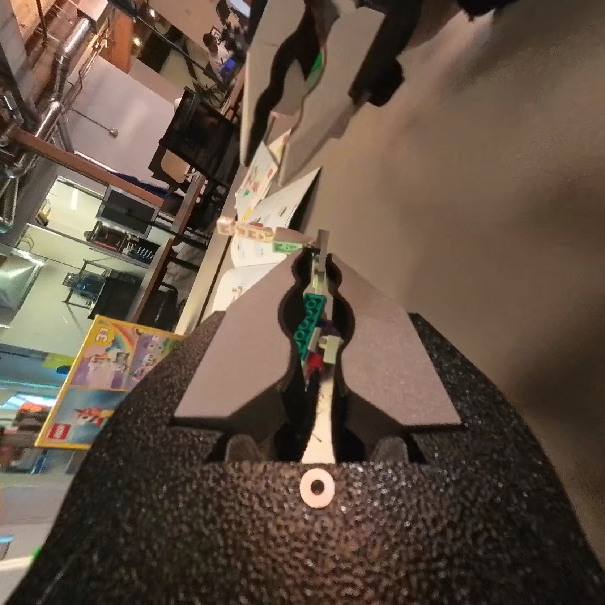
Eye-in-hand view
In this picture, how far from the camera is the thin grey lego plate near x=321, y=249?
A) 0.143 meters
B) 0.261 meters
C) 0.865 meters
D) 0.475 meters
A
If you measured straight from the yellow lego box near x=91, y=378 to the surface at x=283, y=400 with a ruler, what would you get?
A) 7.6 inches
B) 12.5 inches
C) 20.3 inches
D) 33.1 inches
C
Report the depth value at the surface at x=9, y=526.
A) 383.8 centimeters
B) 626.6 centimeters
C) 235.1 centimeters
A
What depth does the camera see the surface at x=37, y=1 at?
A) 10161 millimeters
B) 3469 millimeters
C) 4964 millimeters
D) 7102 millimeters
B
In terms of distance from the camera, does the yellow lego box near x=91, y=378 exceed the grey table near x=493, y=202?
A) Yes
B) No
A
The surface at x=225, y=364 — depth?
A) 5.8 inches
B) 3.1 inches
B
